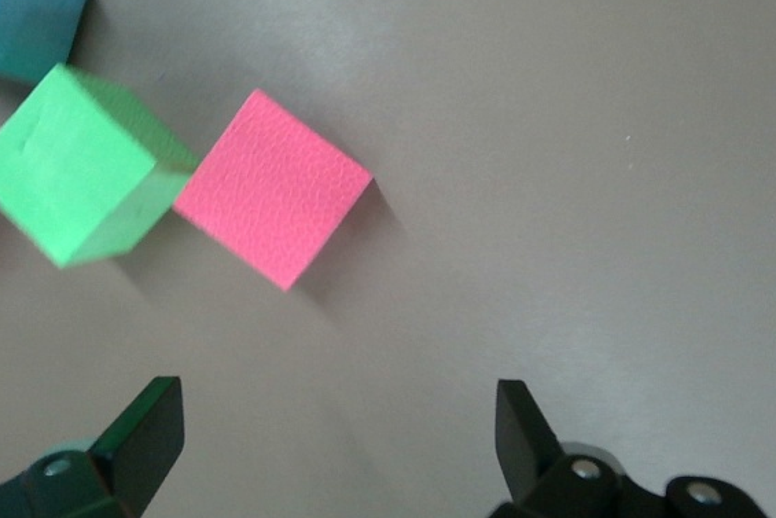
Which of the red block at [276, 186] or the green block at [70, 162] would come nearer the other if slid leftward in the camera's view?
the red block

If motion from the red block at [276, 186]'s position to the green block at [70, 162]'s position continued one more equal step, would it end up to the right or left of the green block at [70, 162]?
left

